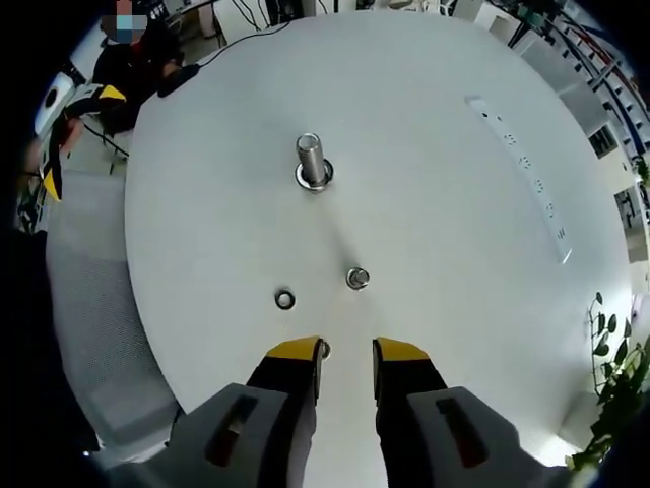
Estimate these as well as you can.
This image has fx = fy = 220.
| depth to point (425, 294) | 0.190 m |
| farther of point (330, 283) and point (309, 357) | point (330, 283) |
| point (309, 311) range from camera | 0.190 m |
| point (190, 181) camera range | 0.218 m |
